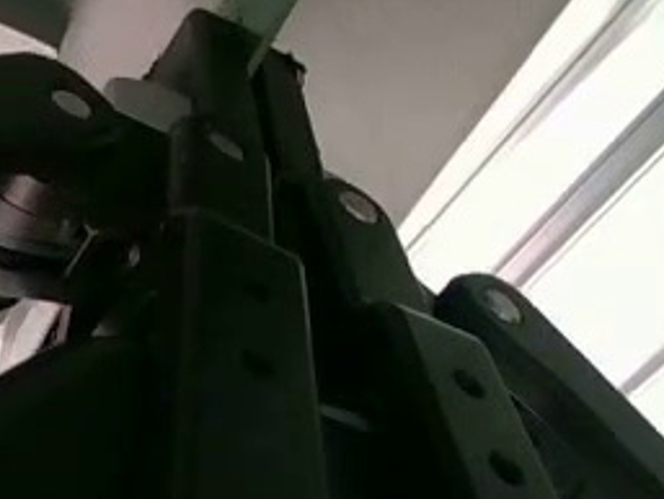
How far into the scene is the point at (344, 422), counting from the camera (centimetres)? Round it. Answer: 10 cm
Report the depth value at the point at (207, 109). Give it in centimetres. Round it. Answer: 13 cm
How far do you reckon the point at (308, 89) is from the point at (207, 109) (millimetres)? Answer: 48 mm
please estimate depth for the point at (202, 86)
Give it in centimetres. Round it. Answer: 13 cm
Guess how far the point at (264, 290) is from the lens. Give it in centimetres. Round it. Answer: 10 cm
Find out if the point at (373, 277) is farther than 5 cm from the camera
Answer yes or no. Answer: Yes
